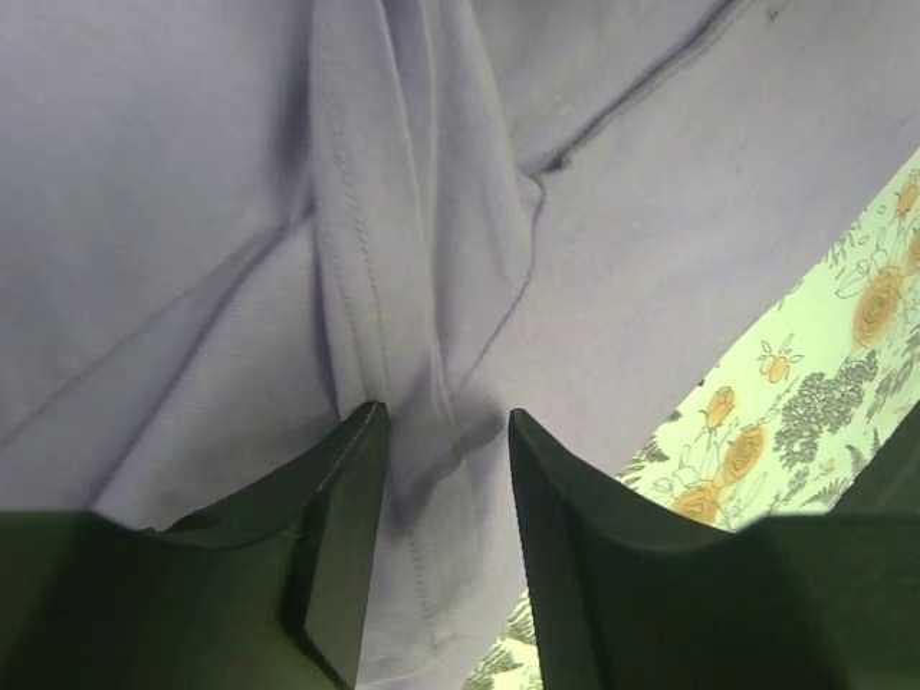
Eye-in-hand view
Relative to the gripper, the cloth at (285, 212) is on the left.
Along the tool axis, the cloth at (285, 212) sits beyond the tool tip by 2.4 cm.
